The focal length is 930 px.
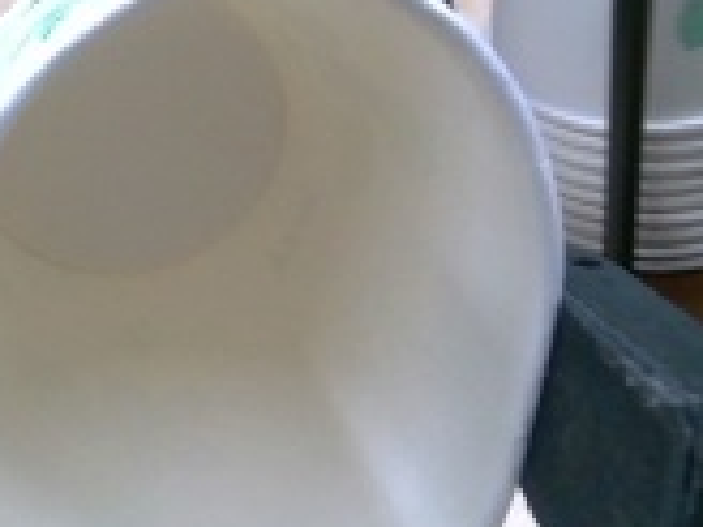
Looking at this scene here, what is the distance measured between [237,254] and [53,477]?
2.41 inches

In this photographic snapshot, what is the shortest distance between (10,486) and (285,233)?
0.217ft

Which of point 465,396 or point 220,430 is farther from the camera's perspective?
point 220,430

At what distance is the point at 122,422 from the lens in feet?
0.390

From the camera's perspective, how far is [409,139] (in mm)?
104

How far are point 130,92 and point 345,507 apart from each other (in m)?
0.068

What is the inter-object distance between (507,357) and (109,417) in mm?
52

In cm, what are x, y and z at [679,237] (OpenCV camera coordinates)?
(7.0, -0.6, 22.8)

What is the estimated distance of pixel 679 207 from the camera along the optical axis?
0.724 ft

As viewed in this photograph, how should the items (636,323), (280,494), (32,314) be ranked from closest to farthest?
(636,323)
(280,494)
(32,314)

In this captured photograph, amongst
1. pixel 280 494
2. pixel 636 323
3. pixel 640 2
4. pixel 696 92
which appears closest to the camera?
pixel 636 323

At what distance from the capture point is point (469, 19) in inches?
13.15

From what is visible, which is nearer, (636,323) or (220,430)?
(636,323)

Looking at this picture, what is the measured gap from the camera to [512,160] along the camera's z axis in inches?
3.53

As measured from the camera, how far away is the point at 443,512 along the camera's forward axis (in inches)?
3.92

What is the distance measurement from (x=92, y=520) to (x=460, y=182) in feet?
0.170

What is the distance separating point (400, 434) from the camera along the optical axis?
108 millimetres

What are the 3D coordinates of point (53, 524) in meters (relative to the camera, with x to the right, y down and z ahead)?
(-0.030, 0.027, 0.092)

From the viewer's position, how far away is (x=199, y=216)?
15.4cm

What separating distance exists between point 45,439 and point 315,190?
0.182 feet

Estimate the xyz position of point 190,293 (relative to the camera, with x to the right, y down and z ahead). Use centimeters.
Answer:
(-2.6, 0.5, 15.1)

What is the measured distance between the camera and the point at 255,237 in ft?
0.498

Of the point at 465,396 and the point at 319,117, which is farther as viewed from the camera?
the point at 319,117
